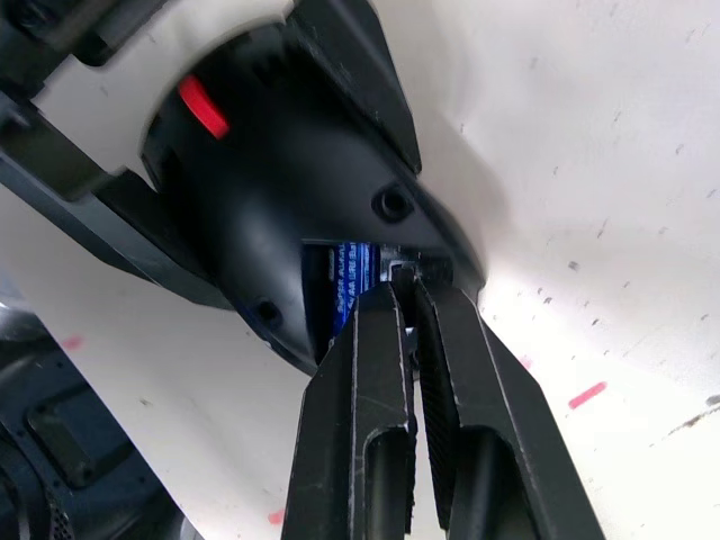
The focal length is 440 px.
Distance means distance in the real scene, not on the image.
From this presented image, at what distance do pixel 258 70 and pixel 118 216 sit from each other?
5.1 cm

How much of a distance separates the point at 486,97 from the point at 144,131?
0.335ft

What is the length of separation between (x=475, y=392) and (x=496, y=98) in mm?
95

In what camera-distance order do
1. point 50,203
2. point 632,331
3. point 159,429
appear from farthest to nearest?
point 159,429, point 632,331, point 50,203

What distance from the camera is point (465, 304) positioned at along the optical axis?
0.268 ft

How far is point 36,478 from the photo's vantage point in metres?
0.30

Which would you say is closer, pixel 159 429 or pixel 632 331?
pixel 632 331

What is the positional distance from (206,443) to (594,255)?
14.6cm

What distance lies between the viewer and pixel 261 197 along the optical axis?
11.0cm

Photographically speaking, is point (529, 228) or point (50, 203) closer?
point (50, 203)

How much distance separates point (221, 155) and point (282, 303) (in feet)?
0.13

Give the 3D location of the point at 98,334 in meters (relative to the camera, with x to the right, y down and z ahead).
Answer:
(-0.097, 0.026, 0.164)

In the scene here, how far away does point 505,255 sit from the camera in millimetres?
132

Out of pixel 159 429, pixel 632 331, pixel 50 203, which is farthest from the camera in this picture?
pixel 159 429

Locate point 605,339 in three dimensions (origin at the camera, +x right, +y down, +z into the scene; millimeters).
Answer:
(74, 22, 130)

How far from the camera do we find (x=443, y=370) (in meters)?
0.07

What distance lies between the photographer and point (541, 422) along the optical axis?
0.06m

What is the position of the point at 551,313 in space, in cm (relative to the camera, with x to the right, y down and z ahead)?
(5.8, 1.5, 13.2)

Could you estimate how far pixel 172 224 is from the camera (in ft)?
0.39

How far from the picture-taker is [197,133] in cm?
11.5

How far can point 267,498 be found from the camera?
16.1 cm

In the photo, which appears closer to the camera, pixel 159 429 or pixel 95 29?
pixel 95 29
